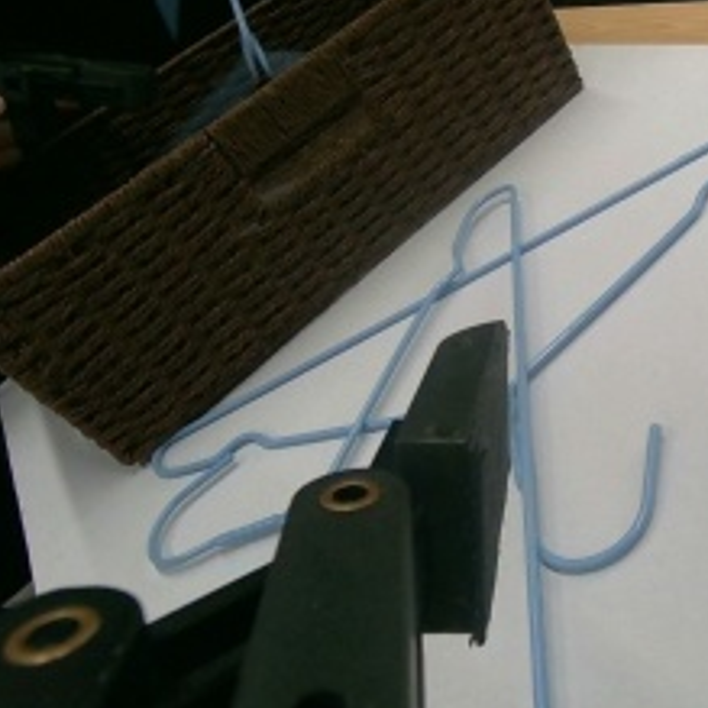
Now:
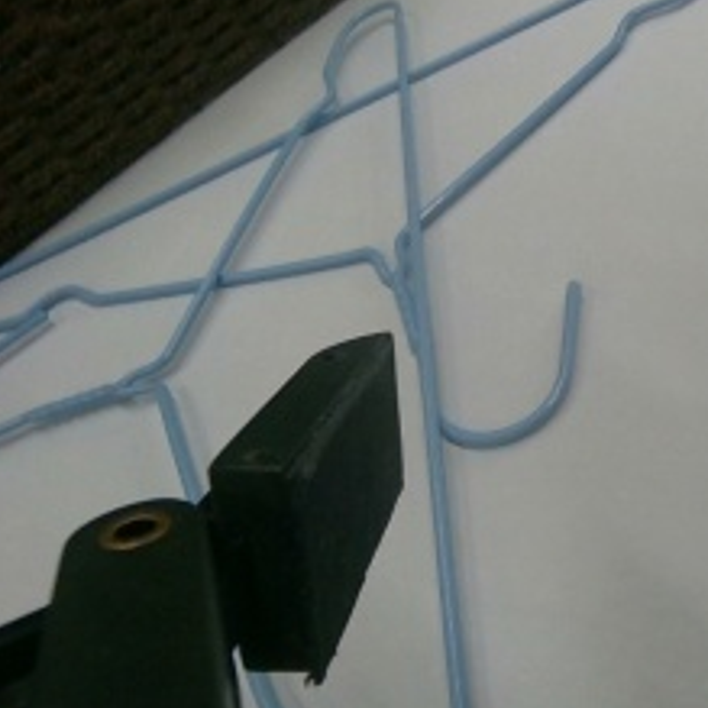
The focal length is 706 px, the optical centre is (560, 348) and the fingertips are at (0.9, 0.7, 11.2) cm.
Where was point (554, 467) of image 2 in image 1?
[634, 594]
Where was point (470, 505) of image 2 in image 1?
[563, 627]
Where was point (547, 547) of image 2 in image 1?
[629, 667]
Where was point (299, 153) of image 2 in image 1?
[430, 317]
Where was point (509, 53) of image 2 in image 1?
[605, 223]
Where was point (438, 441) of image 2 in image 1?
[537, 567]
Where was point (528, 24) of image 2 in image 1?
[622, 197]
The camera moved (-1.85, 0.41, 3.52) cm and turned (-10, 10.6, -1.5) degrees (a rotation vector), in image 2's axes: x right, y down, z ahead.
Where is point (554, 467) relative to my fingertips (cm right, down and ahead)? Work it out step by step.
Match in image 1: (634, 594)
Lens distortion: small
Without the rotation = (634, 594) rotated by (10, -10.6, 1.5) degrees = (498, 462)
Shift in x = 498 - 554 = -56 px
Pixels from centre = 498 - 560 = -62 px
Depth = (focal length * move right - pixels from centre * move ahead) / shift = (706 * (-1.85) - (-62) * 3.52) / (-56) = (-1306.1 - (-218.24)) / (-56) = -1087.86 / (-56) = 19.4 cm
Right of the camera = (x - centre x) * depth / focal length = (554 - 560) * 19.4 / 706 = -0.2 cm
Down from the camera = (y - centre y) * depth / focal length = (467 - 348) * 19.4 / 706 = 3.3 cm
Offset = (right, down, depth) - fingertips = (-0.2, 3.3, 19.4) - (0.9, 0.7, 11.2) = (-1.1, 2.6, 8.2) cm
Between the fingers? no
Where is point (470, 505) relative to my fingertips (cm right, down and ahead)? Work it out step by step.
Match in image 1: (563, 627)
Lens distortion: small
Without the rotation = (563, 627) rotated by (10, -10.6, 1.5) degrees = (428, 494)
Shift in x = 428 - 470 = -42 px
Pixels from centre = 428 - 560 = -132 px
Depth = (focal length * move right - pixels from centre * move ahead) / shift = (706 * (-1.85) - (-132) * 3.52) / (-42) = (-1306.1 - (-464.64)) / (-42) = -841.46 / (-42) = 20.0 cm
Right of the camera = (x - centre x) * depth / focal length = (470 - 560) * 20.0 / 706 = -2.5 cm
Down from the camera = (y - centre y) * depth / focal length = (505 - 348) * 20.0 / 706 = 4.4 cm
Offset = (right, down, depth) - fingertips = (-2.5, 4.4, 20.0) - (0.9, 0.7, 11.2) = (-3.4, 3.7, 8.8) cm
Between the fingers? no
